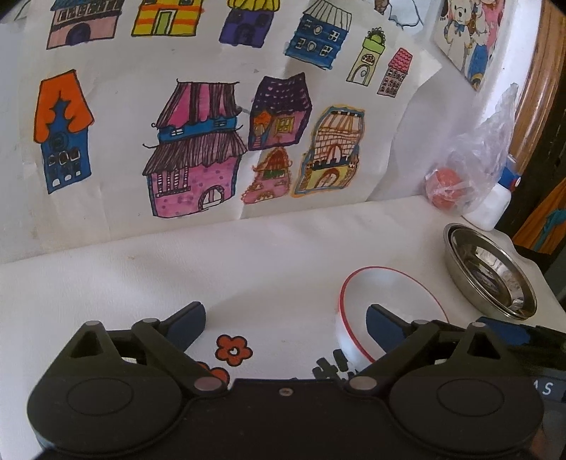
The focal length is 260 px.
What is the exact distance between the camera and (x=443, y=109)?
31.4cm

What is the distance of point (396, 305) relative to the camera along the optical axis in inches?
7.10

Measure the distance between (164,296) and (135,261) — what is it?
0.04m

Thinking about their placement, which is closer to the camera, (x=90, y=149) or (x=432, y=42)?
(x=90, y=149)

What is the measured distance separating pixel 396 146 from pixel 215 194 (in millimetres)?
246

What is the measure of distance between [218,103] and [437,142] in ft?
1.22

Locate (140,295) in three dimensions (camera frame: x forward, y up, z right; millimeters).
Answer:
(154, -34, -95)

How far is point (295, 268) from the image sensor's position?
21.5cm

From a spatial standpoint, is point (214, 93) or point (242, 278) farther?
point (242, 278)

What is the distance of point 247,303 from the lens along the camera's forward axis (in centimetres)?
17.7

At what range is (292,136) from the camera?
0.22 metres

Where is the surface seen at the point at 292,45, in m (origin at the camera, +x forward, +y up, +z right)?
(0.155, 0.146, 0.006)

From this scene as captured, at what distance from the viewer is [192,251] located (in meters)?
0.20

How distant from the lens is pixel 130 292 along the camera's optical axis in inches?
6.02

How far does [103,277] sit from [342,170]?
9.83 inches

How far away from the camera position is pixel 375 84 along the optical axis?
223 mm

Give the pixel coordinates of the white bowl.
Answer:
(388, 301)

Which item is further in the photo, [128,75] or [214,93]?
[214,93]
